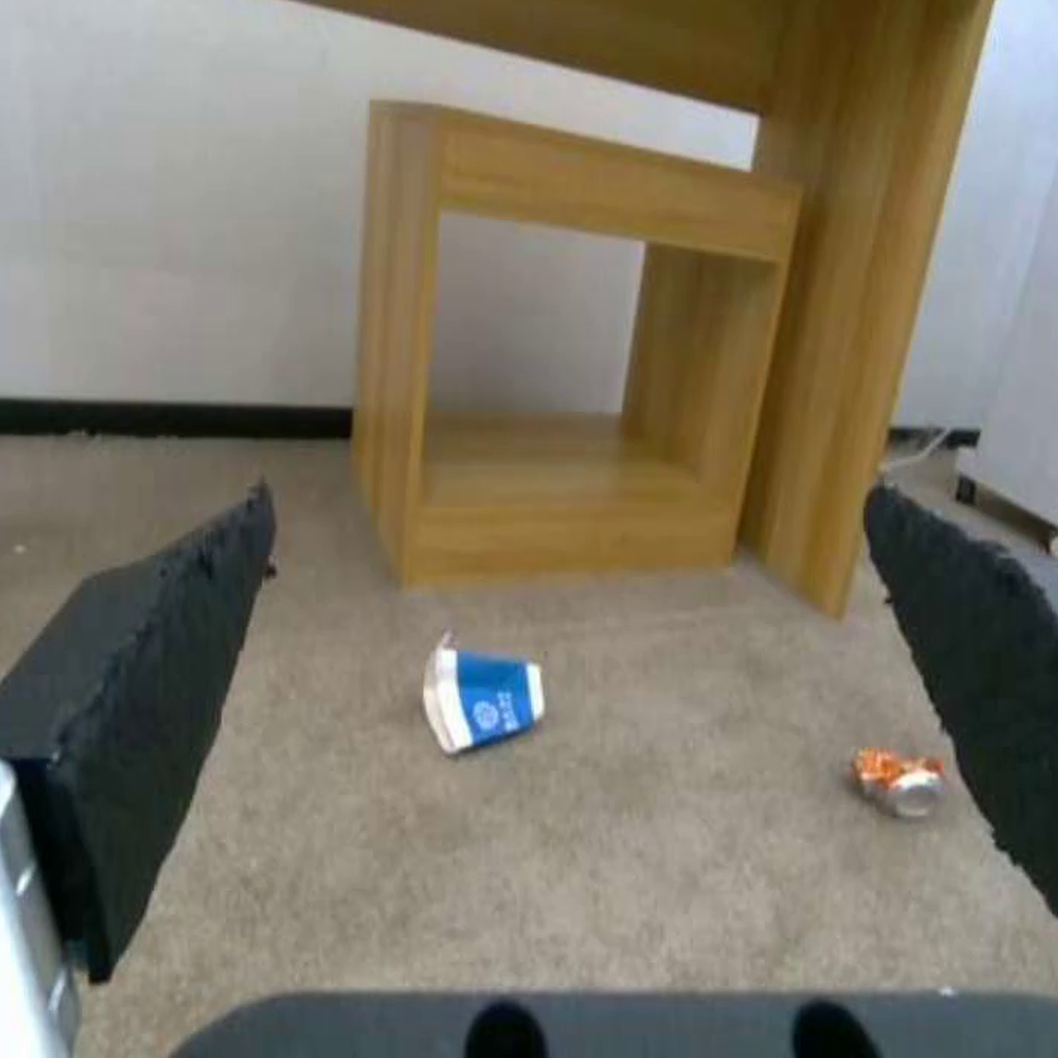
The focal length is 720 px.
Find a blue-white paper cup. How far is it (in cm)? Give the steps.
Position in the image: (485, 701)
Endpoints: (422, 695), (543, 695)
Apparent span = 543 - 422 = 121 px
Physical span ≈ 13.0 cm
Depth = focal length * physical span / apparent span = 720 * 13.0 / 121 = 77.4 cm
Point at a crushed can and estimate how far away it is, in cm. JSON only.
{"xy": [900, 781], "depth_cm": 75.1}
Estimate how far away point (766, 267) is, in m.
1.092
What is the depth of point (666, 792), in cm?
75.4
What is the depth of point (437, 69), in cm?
127.9
